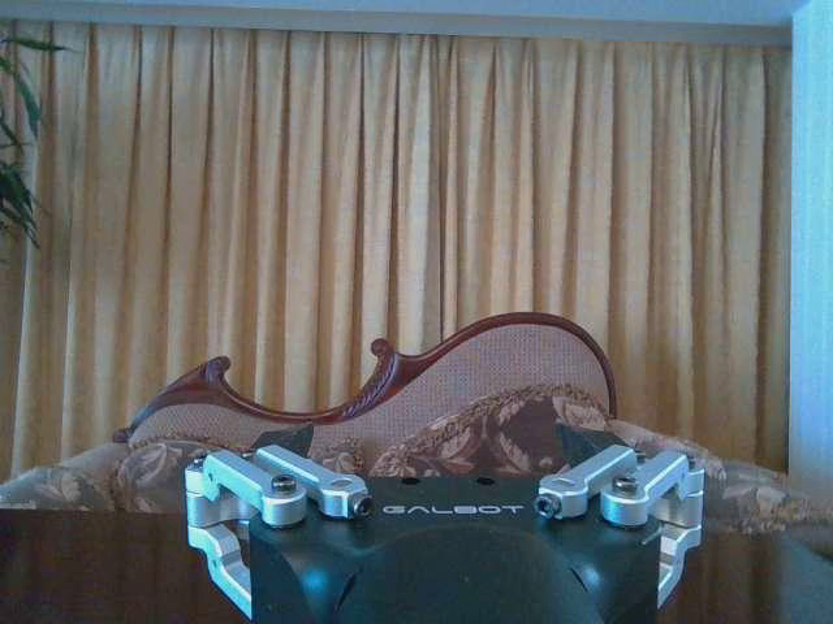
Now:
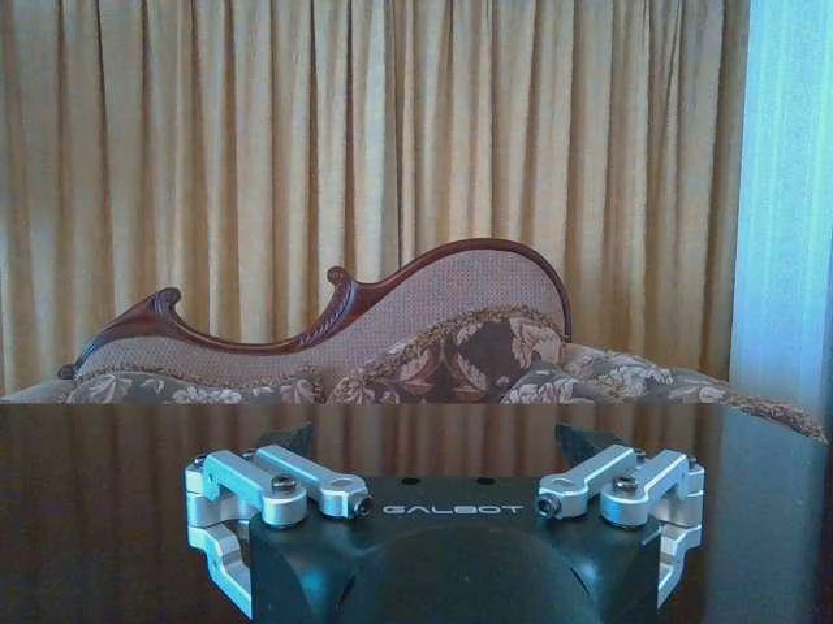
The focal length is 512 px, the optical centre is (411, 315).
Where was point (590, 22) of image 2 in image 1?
[629, 99]
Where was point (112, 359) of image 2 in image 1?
[164, 426]
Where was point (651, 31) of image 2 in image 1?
[691, 106]
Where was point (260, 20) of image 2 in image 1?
[314, 103]
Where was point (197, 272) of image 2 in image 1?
[245, 337]
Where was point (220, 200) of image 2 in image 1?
[270, 269]
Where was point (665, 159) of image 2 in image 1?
[710, 228]
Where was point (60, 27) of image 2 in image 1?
[137, 115]
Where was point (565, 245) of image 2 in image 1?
[608, 317]
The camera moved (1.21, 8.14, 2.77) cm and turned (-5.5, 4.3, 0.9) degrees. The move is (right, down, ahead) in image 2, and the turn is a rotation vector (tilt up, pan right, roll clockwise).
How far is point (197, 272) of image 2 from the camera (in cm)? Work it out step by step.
Match in image 1: (245, 337)
Lens distortion: small
Corrected for the turn = (245, 337) rotated by (5.5, -4.3, -0.9) degrees = (201, 291)
Shift in y = 291 - 272 = 19 px
Pixels from centre = 291 - 315 = -24 px
Depth = (focal length * move down - pixels from centre * move ahead) / shift = (512 * 8.14 - (-24) * 2.77) / 19 = (4167.68 - (-66.48)) / 19 = 4234.16 / 19 = 222.9 cm
